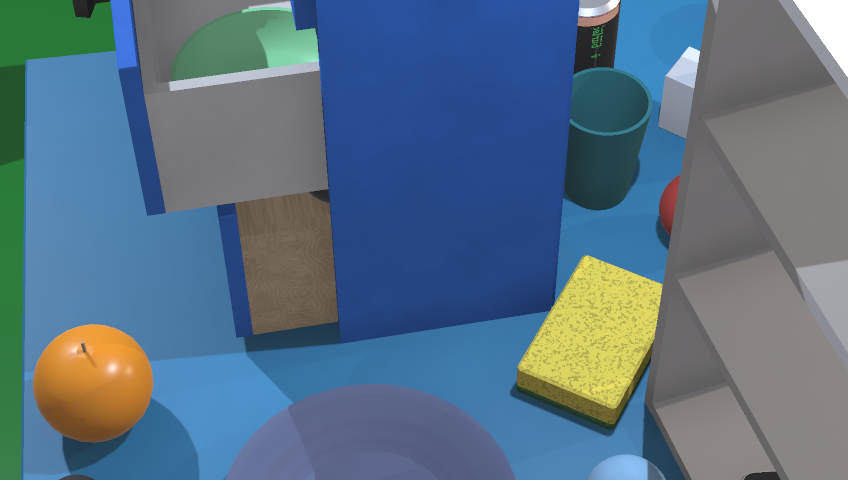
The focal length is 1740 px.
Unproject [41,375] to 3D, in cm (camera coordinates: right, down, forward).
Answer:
(-25.2, 8.9, 114.6)

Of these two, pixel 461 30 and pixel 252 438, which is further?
pixel 252 438

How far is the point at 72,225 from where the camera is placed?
1.308 metres

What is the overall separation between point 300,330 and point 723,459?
0.311 m

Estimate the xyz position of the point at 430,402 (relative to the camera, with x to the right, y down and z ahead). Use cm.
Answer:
(0.4, 11.0, 117.7)

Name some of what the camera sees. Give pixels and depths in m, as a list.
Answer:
- cup (604, 153): 1.253 m

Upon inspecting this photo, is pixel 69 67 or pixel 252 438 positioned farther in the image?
pixel 69 67

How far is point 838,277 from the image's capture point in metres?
0.896

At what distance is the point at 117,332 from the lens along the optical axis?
1165 millimetres

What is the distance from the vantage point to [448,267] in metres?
1.192

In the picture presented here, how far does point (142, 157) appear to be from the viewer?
3.514ft

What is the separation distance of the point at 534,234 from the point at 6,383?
1.304 m

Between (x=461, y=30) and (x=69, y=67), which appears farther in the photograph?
(x=69, y=67)

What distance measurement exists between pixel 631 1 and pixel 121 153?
17.46 inches

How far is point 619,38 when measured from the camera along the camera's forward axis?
4.700ft

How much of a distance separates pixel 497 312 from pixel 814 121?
13.47 inches

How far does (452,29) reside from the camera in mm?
1021

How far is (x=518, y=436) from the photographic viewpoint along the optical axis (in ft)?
3.887
